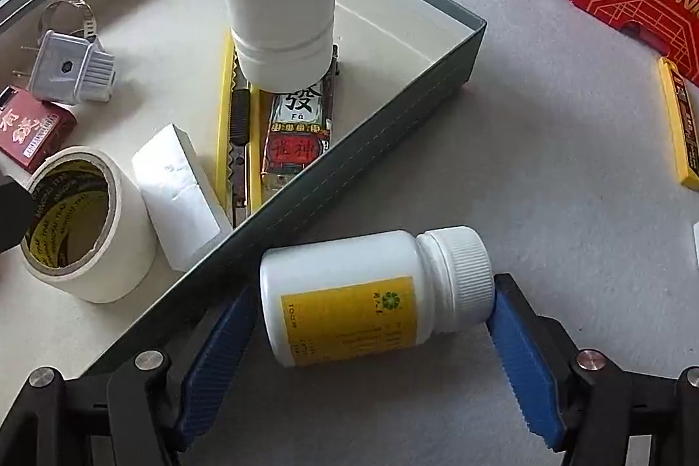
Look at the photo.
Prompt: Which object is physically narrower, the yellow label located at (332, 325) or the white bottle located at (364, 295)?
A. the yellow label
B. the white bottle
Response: A.

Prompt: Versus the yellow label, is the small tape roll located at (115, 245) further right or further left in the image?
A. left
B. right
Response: A.

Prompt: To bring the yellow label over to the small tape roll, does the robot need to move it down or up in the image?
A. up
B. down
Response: A.

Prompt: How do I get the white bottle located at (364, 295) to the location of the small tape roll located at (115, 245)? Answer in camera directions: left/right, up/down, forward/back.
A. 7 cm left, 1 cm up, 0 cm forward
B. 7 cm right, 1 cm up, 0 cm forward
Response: A.

